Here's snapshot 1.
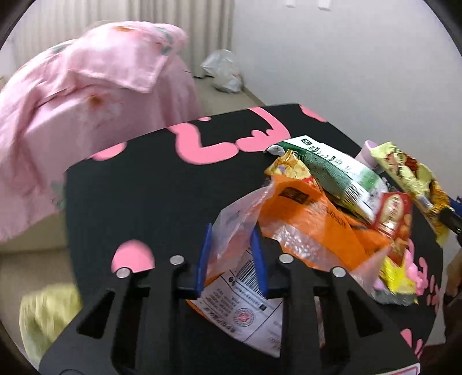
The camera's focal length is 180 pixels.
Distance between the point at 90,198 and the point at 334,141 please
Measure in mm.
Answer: 424 mm
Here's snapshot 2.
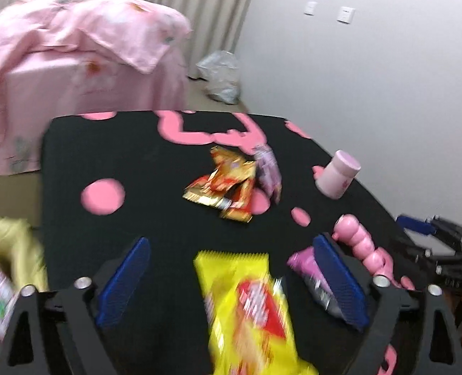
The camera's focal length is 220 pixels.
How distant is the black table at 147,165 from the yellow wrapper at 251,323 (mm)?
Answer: 198 mm
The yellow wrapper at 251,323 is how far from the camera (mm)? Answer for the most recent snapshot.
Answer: 137 mm
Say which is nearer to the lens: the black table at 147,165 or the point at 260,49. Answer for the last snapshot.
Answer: the black table at 147,165
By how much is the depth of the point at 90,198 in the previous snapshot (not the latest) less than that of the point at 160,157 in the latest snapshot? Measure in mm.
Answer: 101 mm
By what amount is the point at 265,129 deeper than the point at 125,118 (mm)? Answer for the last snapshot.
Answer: 146 mm
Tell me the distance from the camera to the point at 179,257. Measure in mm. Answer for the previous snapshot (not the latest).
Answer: 75 mm
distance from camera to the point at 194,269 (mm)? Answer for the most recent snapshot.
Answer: 171 mm
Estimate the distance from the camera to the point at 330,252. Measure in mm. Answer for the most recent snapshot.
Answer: 101 mm
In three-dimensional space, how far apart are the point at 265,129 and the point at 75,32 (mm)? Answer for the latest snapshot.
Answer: 445 mm
